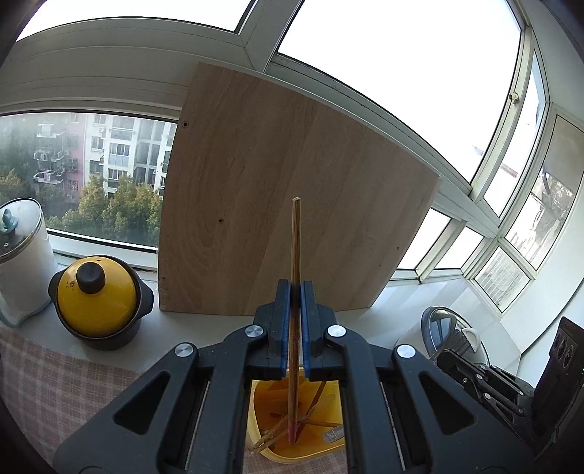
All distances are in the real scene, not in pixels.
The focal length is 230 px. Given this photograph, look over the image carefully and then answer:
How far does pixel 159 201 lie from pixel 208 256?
17.7 cm

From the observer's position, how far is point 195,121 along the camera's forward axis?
0.768 ft

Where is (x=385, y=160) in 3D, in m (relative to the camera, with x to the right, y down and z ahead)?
(0.166, -0.126, 0.365)

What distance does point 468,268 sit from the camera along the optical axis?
1.177 m

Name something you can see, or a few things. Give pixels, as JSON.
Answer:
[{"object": "brown chopstick", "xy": [295, 248]}, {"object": "white kettle", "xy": [22, 263]}, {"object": "yellow-lidded black pot", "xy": [99, 299]}, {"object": "yellow container", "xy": [292, 452]}]

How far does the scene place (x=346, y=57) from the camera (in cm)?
32.6

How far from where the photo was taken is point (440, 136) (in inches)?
20.03

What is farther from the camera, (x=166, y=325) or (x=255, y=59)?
(x=166, y=325)

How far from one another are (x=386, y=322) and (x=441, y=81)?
0.701 meters

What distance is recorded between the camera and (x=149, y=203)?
38.7 cm

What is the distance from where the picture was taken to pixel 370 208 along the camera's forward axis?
1.340 ft

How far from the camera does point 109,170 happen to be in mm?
315

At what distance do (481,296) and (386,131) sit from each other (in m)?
1.412

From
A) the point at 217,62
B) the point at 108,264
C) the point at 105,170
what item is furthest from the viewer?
the point at 105,170

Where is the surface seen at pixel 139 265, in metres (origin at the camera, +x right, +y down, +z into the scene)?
(-0.324, 0.074, 0.390)

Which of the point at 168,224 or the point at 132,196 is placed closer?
the point at 168,224

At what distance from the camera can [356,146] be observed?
1.086ft

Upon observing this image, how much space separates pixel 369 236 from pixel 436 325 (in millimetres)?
289
